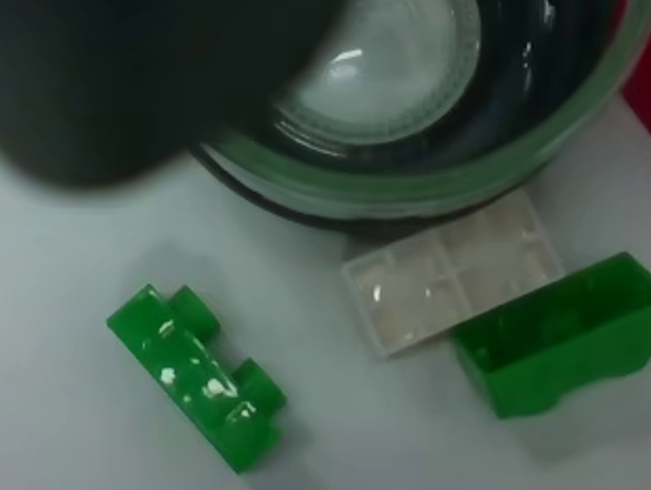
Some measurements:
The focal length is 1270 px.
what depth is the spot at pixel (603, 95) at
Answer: 0.170 m
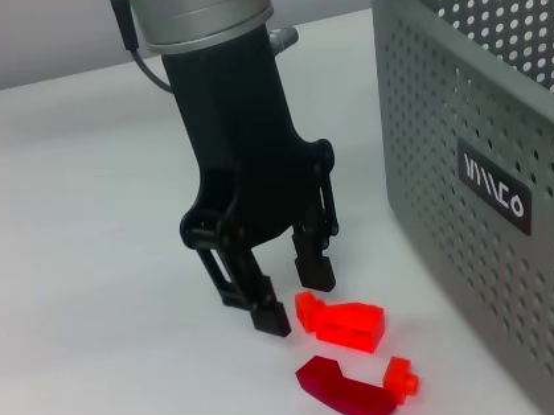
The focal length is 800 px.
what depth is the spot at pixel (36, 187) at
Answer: 0.586 m
